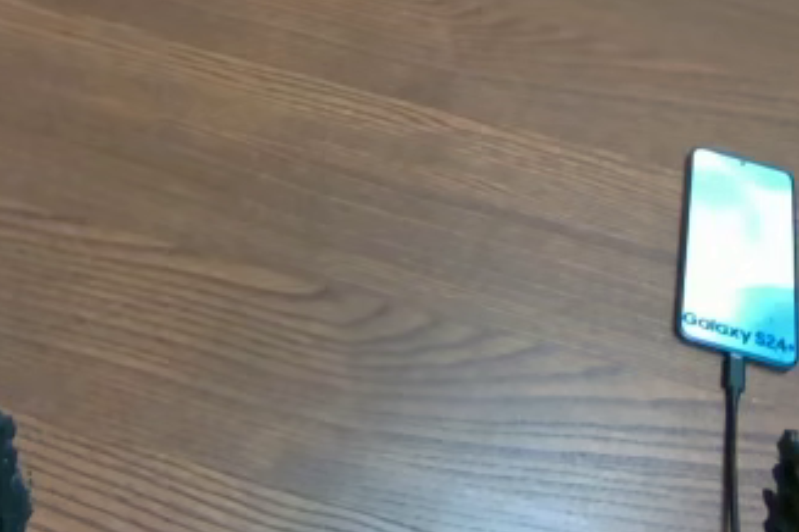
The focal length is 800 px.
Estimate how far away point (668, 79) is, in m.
0.624
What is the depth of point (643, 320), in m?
0.496
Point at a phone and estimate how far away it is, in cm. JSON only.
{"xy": [736, 316], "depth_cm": 49.7}
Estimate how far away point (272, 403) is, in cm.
43.8
